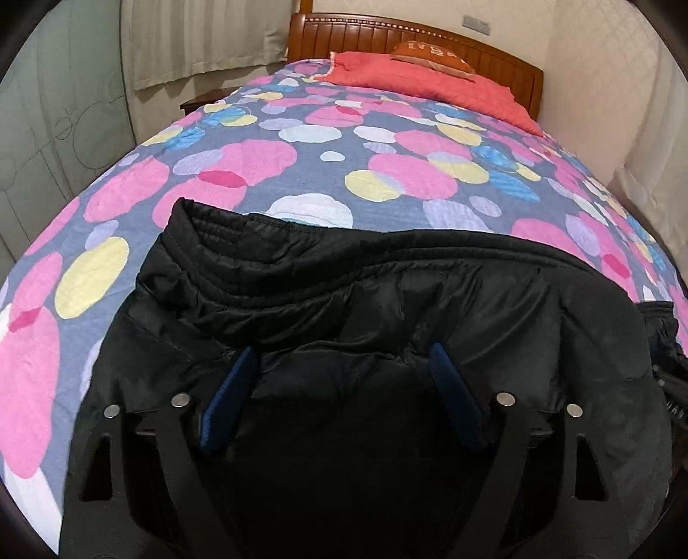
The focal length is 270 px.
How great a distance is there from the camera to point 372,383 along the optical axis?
129 mm

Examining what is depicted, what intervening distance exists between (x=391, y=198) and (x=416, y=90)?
2.674 feet

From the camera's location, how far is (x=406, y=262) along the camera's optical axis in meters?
0.159

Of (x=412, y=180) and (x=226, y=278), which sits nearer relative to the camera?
(x=226, y=278)

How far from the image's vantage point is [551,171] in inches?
17.95

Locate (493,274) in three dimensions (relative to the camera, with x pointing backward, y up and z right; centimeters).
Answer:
(-16.0, 0.3, 10.1)

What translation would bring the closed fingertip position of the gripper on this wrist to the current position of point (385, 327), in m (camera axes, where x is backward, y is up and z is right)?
(-0.011, 0.009, 0.022)

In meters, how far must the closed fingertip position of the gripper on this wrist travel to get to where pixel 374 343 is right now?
0.019

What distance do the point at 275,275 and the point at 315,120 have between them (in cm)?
43.1

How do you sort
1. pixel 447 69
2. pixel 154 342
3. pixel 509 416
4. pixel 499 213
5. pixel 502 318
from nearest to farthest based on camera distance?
1. pixel 509 416
2. pixel 154 342
3. pixel 502 318
4. pixel 499 213
5. pixel 447 69

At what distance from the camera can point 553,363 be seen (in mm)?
126

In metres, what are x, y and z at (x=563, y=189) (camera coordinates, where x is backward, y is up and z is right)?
(-0.389, 0.186, 0.452)

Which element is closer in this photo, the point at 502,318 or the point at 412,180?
the point at 502,318

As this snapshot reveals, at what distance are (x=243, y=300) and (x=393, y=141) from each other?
0.373m

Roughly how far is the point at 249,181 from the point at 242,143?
135 mm

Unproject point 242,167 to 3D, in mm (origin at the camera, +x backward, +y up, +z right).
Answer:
(-294, 140, -130)

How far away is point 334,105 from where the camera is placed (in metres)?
0.538

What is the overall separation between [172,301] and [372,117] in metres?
0.525

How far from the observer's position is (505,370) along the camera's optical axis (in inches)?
5.06

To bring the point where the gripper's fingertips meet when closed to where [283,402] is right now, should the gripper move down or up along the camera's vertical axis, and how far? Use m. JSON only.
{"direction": "down", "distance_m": 0.025}

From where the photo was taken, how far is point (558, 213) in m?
0.310

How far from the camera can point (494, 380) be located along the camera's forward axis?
0.413ft

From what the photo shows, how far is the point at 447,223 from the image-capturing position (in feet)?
0.824

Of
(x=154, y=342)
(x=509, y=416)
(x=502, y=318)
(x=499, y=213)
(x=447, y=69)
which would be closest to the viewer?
(x=509, y=416)

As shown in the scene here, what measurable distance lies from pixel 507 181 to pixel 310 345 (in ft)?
1.294

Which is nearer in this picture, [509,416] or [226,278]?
[509,416]

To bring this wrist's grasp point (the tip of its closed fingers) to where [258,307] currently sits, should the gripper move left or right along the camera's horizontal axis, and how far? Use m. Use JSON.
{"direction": "left", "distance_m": 0.048}
